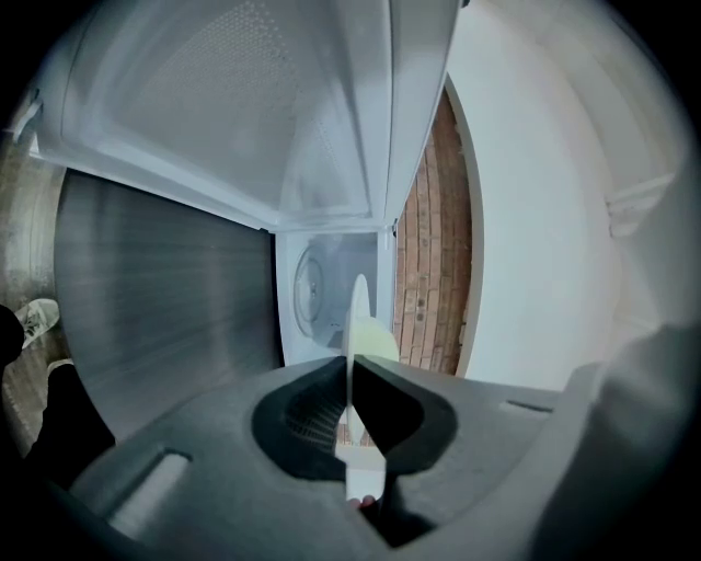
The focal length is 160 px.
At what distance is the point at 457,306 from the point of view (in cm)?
74.1

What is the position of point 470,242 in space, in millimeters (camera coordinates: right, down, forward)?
(587, -176, 696)

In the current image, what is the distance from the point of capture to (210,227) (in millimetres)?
189

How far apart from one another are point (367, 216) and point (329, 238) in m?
0.340

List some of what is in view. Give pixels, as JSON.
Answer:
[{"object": "plate", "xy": [358, 312]}]

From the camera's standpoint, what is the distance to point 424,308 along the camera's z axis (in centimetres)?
77.1

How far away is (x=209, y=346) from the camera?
18.9 centimetres

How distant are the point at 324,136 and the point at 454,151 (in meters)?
0.985

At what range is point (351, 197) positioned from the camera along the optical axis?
0.588 feet

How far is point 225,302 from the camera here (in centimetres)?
22.3

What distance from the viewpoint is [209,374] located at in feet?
0.595

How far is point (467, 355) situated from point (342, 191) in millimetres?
892

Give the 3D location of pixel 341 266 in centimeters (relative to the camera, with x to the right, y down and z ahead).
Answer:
(-3.3, -4.2, 58.4)

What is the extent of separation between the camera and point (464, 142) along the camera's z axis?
58.1 centimetres

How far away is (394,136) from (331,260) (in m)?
0.510

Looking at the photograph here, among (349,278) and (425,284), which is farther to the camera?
(425,284)

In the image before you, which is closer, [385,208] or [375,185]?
[375,185]

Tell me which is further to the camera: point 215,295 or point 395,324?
point 395,324
